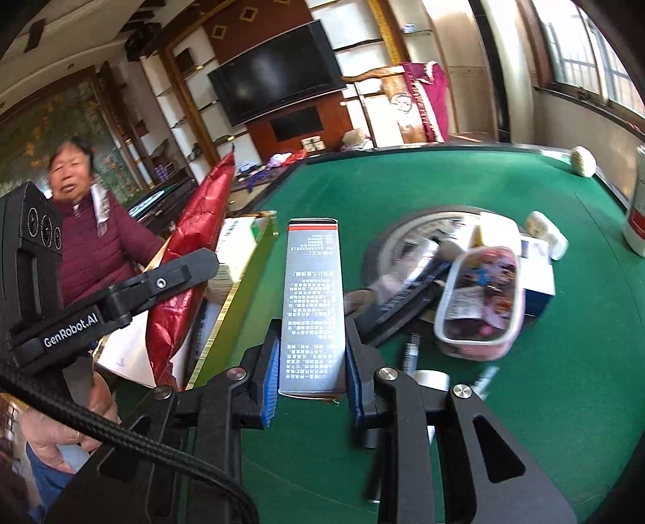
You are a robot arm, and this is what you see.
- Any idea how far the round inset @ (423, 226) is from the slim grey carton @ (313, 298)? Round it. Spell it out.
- twenty-six centimetres
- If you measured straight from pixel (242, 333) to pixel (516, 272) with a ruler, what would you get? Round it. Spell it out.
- twenty-eight centimetres
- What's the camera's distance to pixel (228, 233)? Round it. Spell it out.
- thirty-two centimetres
